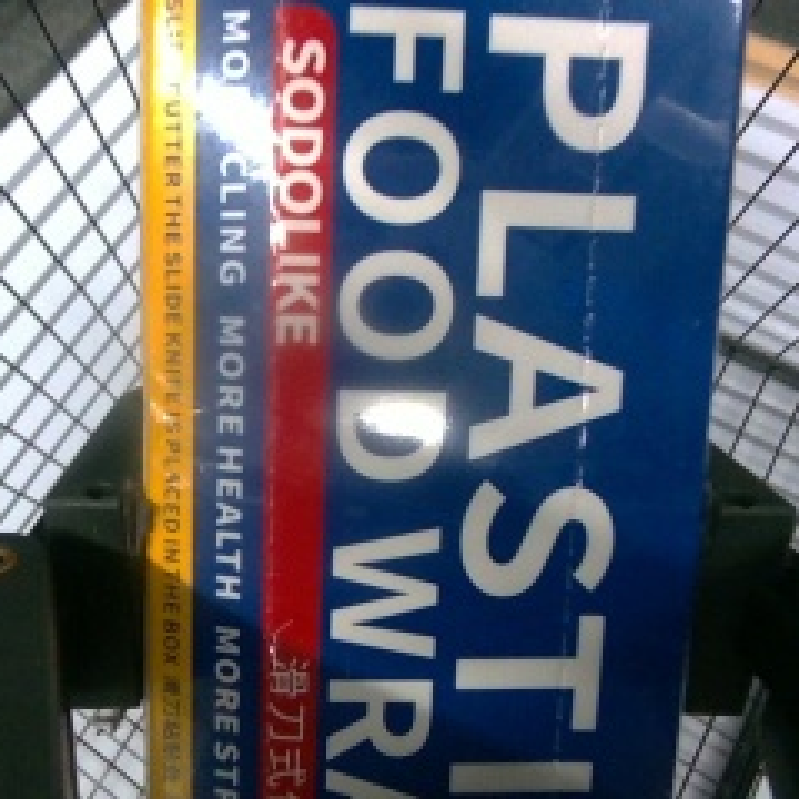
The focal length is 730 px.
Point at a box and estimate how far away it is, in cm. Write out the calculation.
Location: (441, 171)
Endpoints: (148, 399), (707, 399)
Size in the image = 707 - 148 = 559 px
Real size ~ 4.5 cm
Distance from the camera = focal length * real size / size in the image = 730 * 4.5 / 559 = 5.9 cm
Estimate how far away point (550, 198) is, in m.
0.055
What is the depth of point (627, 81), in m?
0.054
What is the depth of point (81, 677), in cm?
6.4
